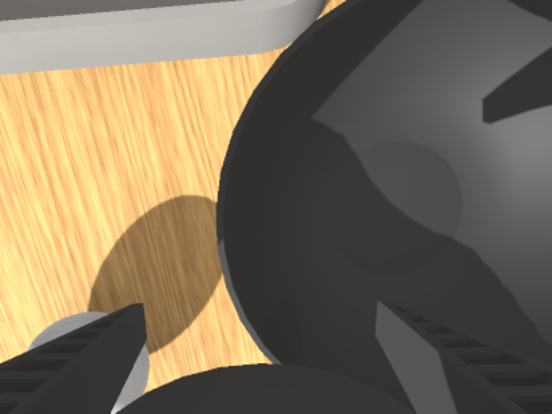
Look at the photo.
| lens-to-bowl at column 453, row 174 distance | 209 millimeters |
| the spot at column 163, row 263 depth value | 210 millimeters |
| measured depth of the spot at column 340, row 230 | 209 millimeters |
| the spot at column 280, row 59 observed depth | 142 millimeters |
